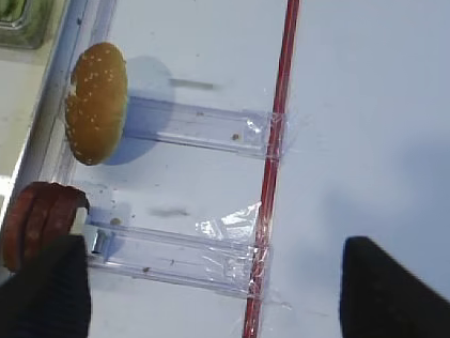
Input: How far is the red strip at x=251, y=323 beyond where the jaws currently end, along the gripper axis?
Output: 206 mm ahead.
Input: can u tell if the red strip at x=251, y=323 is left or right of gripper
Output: That's right.
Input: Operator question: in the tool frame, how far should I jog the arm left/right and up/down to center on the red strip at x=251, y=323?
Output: Shift 28 mm to the right and 197 mm down.
